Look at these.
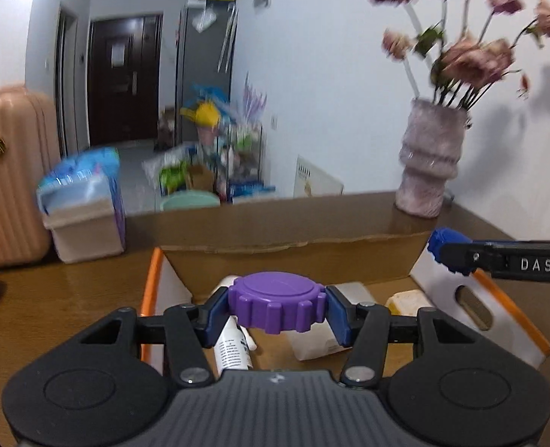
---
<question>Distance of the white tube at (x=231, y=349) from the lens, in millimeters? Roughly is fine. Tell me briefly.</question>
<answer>Depth: 211 mm.</answer>
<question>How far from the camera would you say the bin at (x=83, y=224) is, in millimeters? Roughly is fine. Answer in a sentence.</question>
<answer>It's roughly 298 mm from the lens.</answer>
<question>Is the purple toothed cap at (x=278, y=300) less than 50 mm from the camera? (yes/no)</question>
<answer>no</answer>
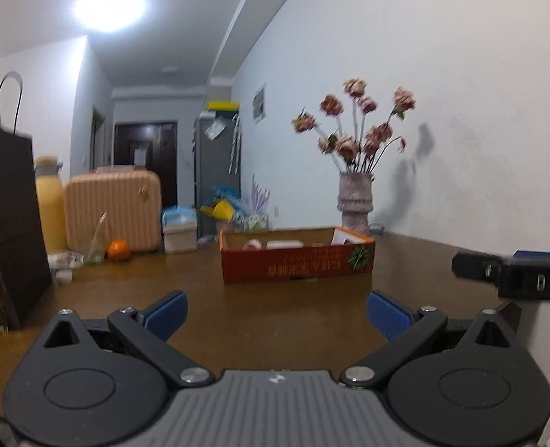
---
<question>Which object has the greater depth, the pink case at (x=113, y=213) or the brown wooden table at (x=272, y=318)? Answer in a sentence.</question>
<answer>The pink case lies farther out.</answer>
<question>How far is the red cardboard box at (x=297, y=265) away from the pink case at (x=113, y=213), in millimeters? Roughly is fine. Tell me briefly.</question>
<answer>~535 mm</answer>
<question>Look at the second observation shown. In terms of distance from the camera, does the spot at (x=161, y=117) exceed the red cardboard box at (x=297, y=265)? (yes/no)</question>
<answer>yes</answer>
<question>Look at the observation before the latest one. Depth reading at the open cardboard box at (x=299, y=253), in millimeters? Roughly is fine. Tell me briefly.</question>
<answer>Depth: 289 mm.</answer>
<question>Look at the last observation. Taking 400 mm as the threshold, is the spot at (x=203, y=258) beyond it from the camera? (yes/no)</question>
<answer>yes</answer>
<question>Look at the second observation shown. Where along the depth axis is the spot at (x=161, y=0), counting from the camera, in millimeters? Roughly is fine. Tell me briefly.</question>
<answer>Estimated at 1866 mm.</answer>
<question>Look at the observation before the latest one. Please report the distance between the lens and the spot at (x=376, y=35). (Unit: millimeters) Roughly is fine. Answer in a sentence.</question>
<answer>I'd say 838 mm.</answer>
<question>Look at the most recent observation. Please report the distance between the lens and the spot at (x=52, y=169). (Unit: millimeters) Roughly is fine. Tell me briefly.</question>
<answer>657 mm from the camera.</answer>
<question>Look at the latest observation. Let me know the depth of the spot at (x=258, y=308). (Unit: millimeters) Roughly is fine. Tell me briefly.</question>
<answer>Maybe 433 mm.</answer>
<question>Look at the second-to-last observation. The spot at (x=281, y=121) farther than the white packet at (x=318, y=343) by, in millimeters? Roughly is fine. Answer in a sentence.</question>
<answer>The spot at (x=281, y=121) is farther by 1455 mm.</answer>
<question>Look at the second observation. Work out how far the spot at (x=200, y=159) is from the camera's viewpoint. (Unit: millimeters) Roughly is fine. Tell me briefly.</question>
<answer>Estimated at 3278 mm.</answer>
